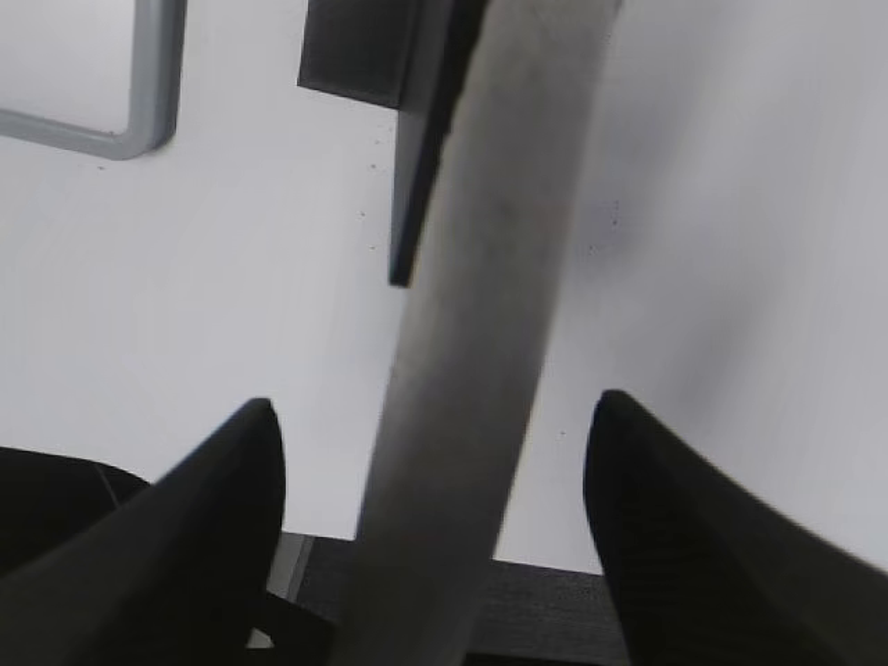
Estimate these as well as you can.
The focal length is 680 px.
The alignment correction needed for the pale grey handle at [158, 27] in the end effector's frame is 0.075 meters left and 0.065 meters up.
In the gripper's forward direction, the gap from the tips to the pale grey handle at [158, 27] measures 0.106 meters.
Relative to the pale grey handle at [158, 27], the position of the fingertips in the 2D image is lower.
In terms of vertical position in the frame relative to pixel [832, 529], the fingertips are further up.
